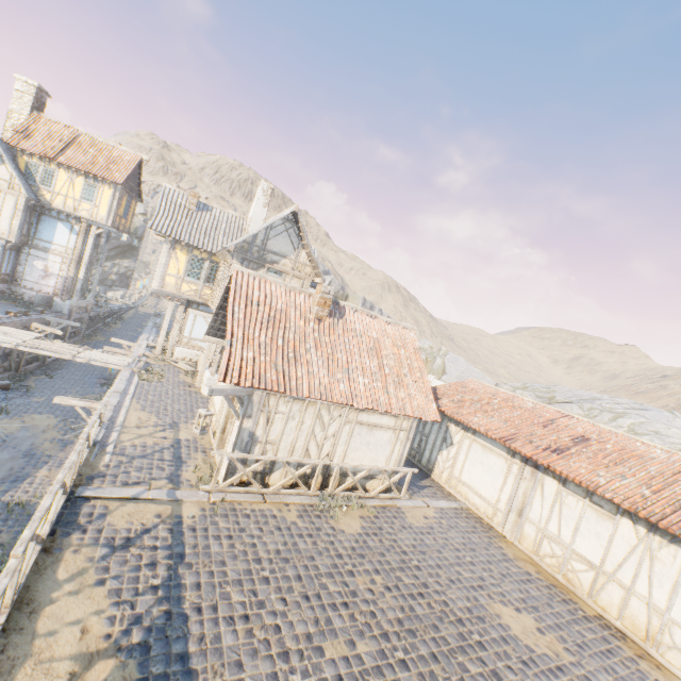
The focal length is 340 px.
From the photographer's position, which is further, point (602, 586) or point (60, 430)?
point (60, 430)

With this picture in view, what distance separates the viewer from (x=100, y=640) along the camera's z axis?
480cm

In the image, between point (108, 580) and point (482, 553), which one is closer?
point (108, 580)

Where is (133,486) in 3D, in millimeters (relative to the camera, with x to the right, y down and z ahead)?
(-5014, 3545, 8250)

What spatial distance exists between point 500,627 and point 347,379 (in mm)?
6911

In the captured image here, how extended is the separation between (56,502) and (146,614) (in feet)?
9.10

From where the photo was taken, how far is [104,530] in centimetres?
670

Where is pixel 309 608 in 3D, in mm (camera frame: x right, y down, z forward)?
(-589, 5020, 6387)

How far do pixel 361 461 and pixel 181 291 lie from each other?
14.7 meters

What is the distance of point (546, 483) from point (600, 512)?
1554 mm

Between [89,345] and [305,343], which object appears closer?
[305,343]

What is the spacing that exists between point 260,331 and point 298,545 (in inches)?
225

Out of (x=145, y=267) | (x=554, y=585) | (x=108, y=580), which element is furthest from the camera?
(x=145, y=267)

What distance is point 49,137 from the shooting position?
23.3 metres

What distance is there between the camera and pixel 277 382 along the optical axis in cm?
944

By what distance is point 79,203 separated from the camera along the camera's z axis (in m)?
23.5

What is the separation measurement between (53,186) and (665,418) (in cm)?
4340

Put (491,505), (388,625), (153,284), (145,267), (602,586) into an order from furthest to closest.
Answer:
(145,267) → (153,284) → (491,505) → (602,586) → (388,625)

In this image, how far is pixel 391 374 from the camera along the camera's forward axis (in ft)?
40.1

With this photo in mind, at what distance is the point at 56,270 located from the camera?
24203 millimetres

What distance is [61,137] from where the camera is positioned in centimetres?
2372

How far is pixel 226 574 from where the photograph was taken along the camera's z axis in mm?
6566

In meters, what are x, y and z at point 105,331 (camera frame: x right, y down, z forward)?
(-21.36, -0.82, 31.00)
